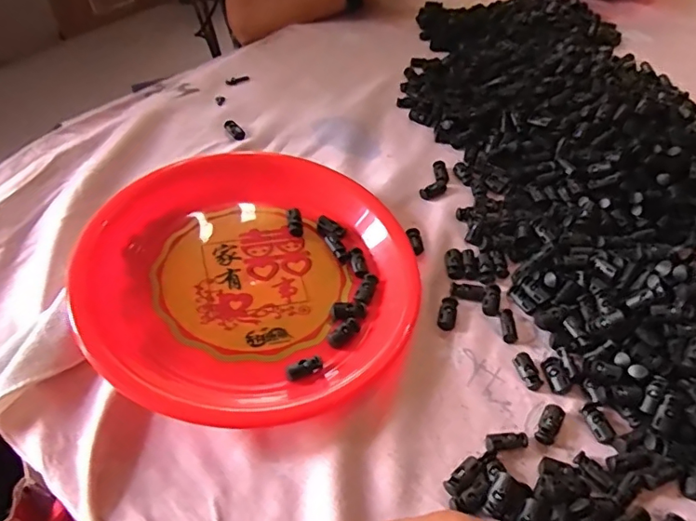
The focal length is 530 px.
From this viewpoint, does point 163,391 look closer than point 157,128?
Yes

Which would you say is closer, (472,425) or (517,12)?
(472,425)

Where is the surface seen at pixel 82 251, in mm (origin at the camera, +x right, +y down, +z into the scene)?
(-199, -7, 401)

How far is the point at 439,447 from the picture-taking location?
1.192 feet

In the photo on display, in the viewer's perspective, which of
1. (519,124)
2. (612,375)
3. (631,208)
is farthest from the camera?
(519,124)

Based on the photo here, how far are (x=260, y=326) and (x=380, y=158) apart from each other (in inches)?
9.35

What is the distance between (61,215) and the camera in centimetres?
48.3

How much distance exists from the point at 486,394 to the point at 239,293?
20.3 centimetres

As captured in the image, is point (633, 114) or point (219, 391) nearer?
point (219, 391)

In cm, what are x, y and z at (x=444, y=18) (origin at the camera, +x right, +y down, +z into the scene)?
(13.4, -33.6, 74.1)

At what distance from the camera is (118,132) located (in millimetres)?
566

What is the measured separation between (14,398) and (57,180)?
0.769ft

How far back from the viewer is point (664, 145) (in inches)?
20.38

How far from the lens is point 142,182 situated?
0.452 metres

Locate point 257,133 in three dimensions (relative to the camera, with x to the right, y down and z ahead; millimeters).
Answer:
(-98, -138, 579)

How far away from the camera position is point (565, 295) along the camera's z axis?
0.426 m

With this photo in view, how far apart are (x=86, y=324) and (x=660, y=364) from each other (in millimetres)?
409

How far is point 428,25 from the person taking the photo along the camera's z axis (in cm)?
73.7

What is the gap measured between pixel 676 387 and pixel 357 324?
0.757 ft

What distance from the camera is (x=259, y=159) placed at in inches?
18.78

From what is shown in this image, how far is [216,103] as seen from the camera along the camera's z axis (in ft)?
1.983

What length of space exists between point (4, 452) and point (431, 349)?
69.3 centimetres

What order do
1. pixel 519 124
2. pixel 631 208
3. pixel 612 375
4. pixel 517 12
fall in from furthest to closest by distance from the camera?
pixel 517 12, pixel 519 124, pixel 631 208, pixel 612 375
